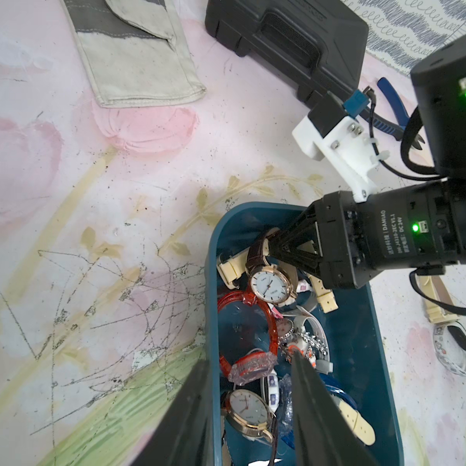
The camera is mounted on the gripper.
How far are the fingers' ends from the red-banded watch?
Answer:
about 5 in
